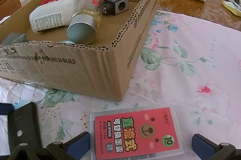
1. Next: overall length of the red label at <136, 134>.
77 mm end to end.
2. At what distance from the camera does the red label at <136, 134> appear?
The red label at <136, 134> sits about 142 mm away.
